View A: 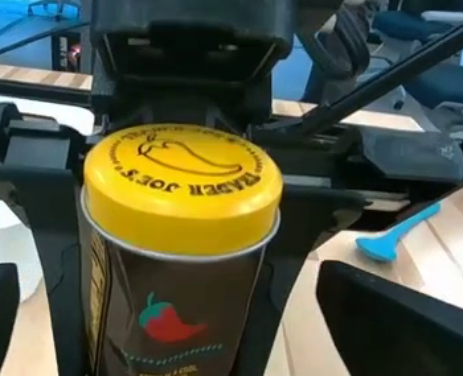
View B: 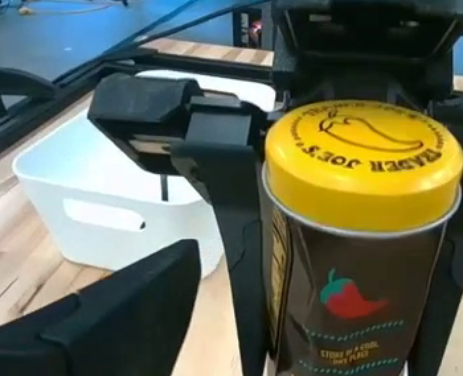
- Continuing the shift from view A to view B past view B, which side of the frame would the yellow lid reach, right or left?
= right
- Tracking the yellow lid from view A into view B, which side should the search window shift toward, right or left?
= right
